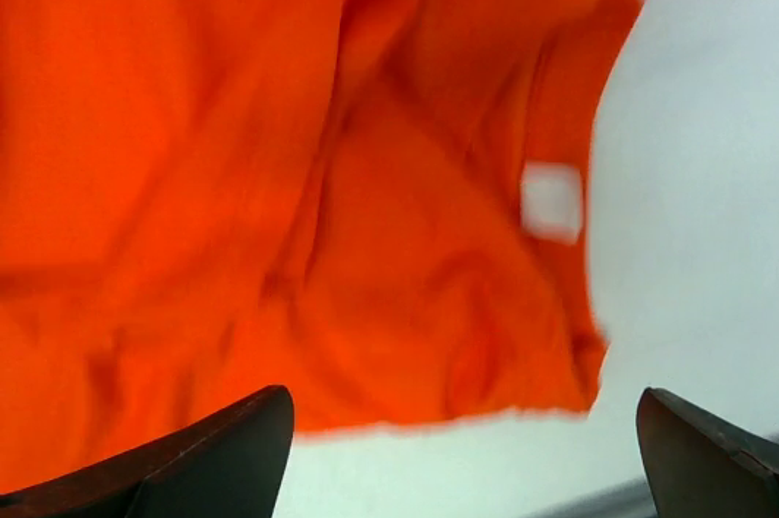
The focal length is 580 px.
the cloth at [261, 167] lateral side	Left
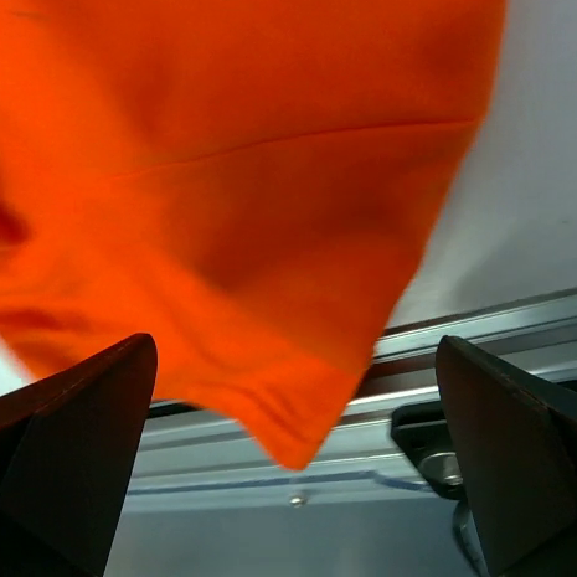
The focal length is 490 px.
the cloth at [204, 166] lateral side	Left
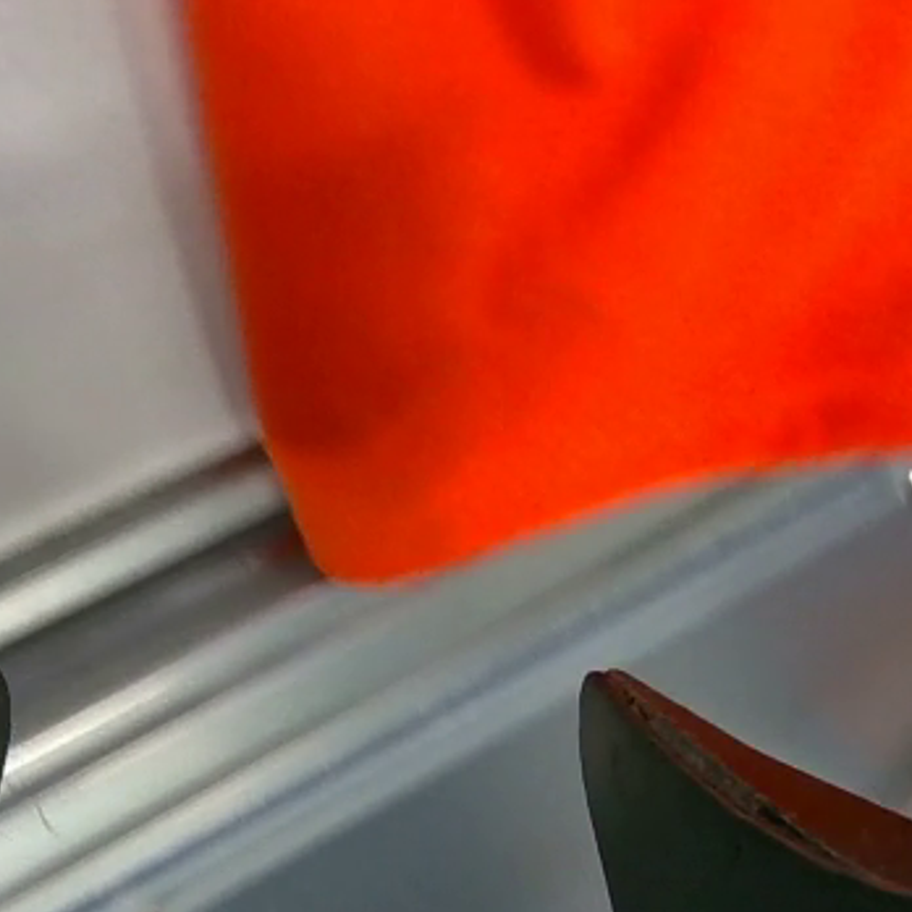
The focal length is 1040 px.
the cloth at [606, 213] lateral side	Right
